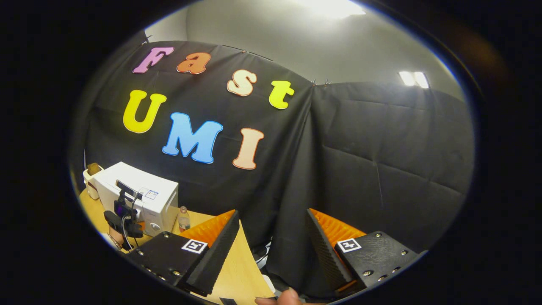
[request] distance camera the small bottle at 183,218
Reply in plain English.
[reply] Somewhere near 17.0 inches.
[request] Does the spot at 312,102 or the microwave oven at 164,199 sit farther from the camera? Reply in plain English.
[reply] The spot at 312,102 is the more distant one.
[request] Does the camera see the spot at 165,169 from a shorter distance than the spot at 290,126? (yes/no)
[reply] yes
